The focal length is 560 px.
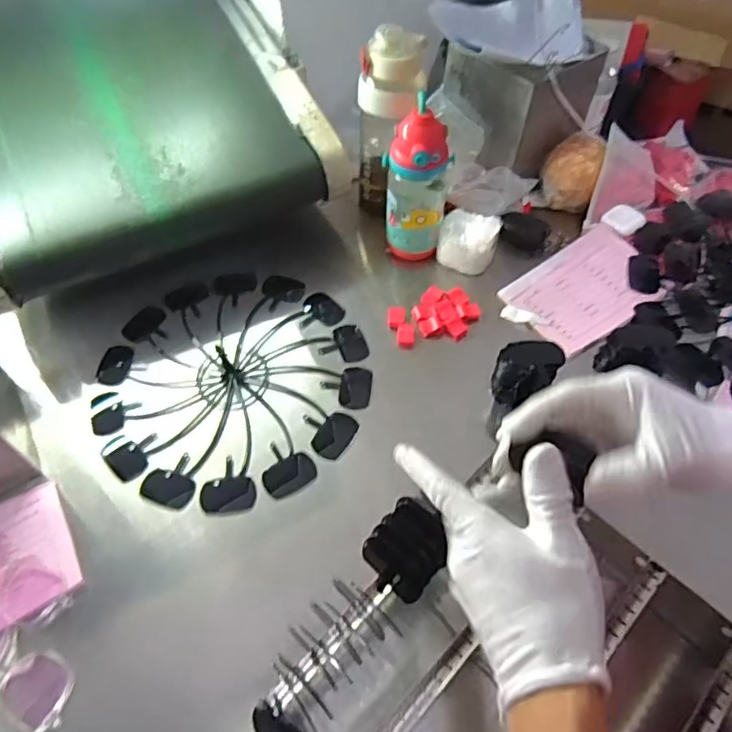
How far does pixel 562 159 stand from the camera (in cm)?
78.8

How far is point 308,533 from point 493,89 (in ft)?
1.99

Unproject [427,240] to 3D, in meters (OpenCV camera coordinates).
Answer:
(0.083, -0.172, 0.767)

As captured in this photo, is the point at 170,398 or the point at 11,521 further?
the point at 170,398

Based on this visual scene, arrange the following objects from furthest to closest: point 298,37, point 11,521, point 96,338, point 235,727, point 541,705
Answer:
point 298,37 > point 96,338 > point 235,727 > point 11,521 > point 541,705

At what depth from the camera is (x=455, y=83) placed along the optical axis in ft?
2.59

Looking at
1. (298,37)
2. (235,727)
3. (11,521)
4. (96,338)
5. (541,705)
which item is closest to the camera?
(541,705)

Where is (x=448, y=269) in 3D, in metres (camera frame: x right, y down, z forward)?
(0.113, -0.133, 0.775)

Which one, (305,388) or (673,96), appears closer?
(305,388)

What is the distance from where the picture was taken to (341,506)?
0.59m

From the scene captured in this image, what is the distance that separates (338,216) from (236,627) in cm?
59.0

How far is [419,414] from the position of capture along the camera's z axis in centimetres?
65.0

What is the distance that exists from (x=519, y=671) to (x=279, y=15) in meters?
0.86

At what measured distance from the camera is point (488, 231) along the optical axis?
0.75 m

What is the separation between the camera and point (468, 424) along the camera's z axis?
0.64 meters

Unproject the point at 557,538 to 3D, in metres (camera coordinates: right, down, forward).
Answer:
(0.109, 0.098, 0.338)

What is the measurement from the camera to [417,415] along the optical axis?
2.129ft

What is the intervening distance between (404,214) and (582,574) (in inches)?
19.99

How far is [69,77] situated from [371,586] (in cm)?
74.8

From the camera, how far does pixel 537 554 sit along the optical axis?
33.8 centimetres

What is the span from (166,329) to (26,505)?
0.26 metres

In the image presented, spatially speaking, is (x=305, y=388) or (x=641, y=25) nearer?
(x=305, y=388)

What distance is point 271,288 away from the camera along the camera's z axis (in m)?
0.79
